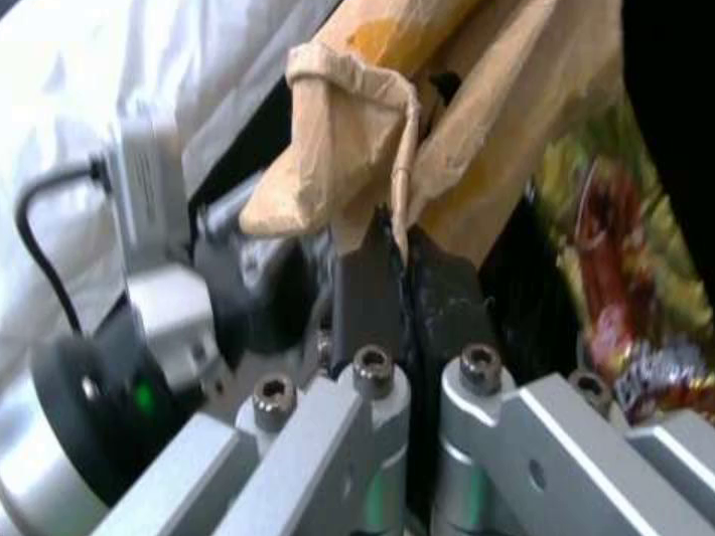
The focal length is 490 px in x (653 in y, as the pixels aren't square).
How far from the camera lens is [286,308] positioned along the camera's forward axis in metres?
0.22

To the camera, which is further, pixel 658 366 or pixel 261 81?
pixel 261 81

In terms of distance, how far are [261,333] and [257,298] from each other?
0.01 metres

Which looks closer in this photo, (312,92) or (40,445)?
(312,92)

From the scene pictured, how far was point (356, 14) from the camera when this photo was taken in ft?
0.47

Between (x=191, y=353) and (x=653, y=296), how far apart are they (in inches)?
10.64

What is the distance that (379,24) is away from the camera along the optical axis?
0.14m

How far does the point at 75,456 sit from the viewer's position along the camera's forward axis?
19.0 centimetres

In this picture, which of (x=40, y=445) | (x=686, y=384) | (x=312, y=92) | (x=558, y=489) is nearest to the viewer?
(x=558, y=489)

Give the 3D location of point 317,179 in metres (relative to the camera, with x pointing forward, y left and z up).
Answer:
(0.138, 0.011, 0.019)

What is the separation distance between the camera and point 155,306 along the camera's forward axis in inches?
7.96

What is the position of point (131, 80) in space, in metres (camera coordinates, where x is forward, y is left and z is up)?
(0.552, 0.260, 0.162)

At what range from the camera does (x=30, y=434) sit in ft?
0.61

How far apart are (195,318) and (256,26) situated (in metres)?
0.48

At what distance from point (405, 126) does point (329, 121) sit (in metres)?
0.02

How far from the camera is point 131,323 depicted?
0.20 meters

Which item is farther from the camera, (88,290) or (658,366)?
(88,290)

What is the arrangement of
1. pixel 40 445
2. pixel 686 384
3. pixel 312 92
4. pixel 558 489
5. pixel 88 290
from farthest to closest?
pixel 88 290 → pixel 686 384 → pixel 40 445 → pixel 312 92 → pixel 558 489

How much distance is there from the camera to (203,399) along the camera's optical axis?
0.21 meters

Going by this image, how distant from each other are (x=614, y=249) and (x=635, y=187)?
3.2 centimetres

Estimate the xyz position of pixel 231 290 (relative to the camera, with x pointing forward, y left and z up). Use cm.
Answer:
(21.4, 5.5, -0.7)

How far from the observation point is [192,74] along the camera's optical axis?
0.58m

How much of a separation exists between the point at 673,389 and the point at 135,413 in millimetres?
293
